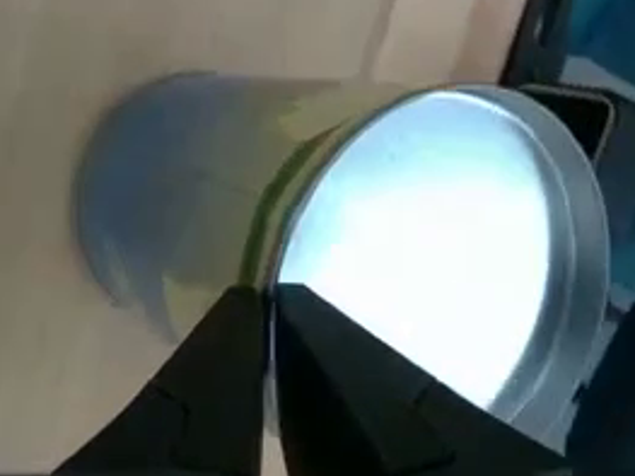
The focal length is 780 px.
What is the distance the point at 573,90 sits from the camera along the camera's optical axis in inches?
10.96

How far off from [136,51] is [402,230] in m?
0.092

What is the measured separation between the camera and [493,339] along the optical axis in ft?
0.499

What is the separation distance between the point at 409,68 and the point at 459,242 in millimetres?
156

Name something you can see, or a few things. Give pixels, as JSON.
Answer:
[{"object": "shiny-topped can", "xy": [365, 310]}]

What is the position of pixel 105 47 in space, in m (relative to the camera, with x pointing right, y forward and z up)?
(-0.053, 0.186, 0.047)

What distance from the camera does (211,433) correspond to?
2.57 inches

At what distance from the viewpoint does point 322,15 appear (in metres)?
0.213

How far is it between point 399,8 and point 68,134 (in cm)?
14.0

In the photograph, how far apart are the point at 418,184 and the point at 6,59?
104mm

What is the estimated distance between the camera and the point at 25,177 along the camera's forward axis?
184mm

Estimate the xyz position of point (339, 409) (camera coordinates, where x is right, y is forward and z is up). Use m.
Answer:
(0.002, 0.076, -0.016)

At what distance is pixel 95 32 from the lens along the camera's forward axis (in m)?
0.184

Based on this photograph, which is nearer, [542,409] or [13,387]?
[542,409]

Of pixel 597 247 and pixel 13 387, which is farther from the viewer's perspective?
pixel 13 387

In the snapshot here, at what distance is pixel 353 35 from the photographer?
21.9 centimetres

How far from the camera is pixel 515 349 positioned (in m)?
0.155

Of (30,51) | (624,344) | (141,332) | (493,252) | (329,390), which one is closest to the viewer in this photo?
(329,390)
